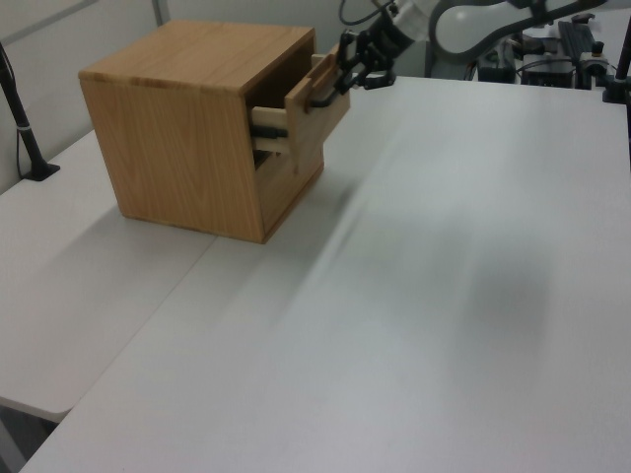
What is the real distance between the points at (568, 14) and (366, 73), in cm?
37.7
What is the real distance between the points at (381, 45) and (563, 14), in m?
0.316
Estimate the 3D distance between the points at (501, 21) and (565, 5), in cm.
8.5
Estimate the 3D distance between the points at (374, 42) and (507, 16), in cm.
26.2
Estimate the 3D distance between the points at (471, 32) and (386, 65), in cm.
24.2
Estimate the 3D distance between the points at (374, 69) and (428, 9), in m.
0.157
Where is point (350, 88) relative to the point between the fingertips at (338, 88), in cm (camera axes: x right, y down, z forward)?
2.2, 0.4, -1.5
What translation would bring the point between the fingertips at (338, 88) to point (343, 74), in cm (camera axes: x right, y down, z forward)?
0.8, -1.9, -2.9
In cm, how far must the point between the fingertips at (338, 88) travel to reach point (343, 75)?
3.7
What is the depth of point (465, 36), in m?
0.879
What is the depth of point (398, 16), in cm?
100.3
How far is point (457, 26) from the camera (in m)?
0.877
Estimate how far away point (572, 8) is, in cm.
82.4
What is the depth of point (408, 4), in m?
0.986
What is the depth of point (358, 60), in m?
1.099
